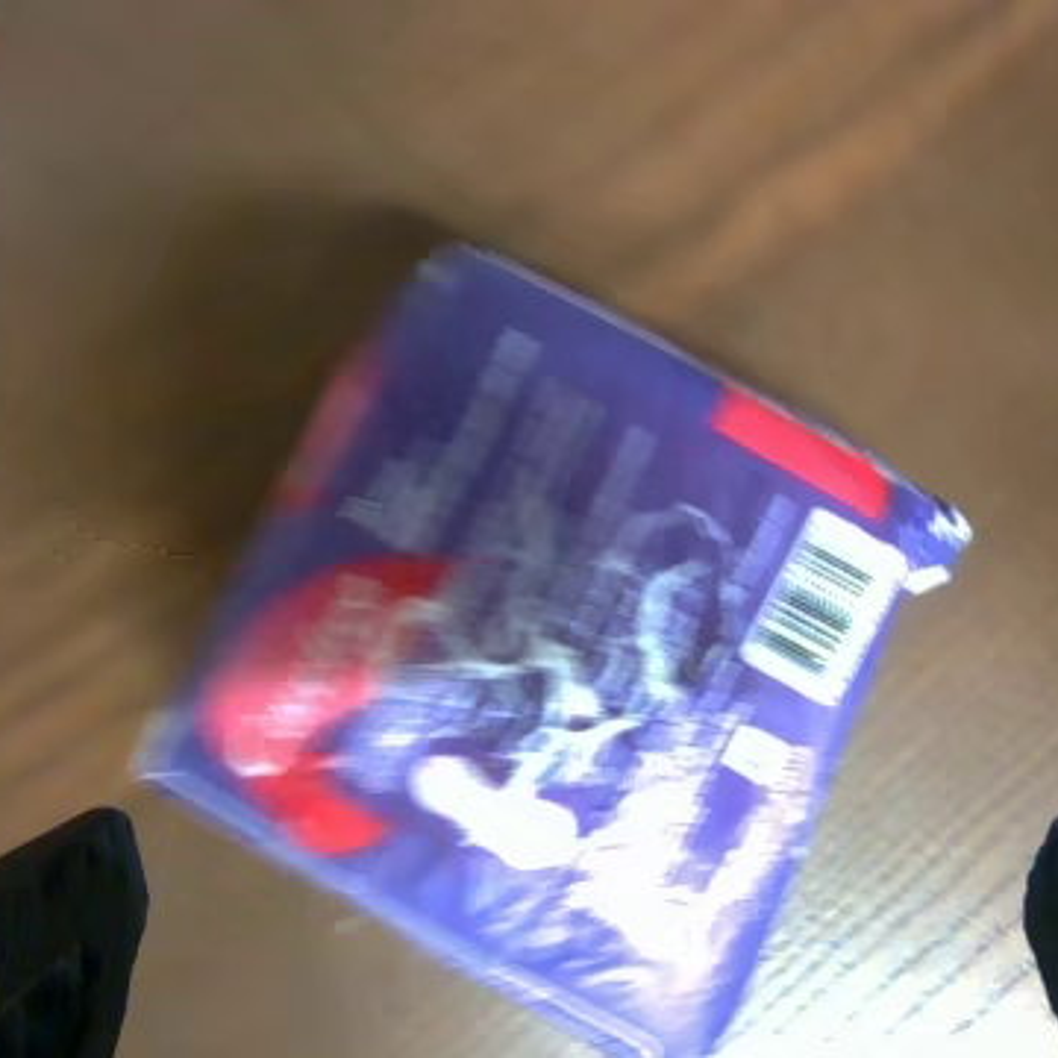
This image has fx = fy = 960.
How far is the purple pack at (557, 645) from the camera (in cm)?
17.6
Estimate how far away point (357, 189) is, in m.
0.239
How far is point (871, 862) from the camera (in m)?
0.227
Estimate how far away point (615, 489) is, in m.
0.175
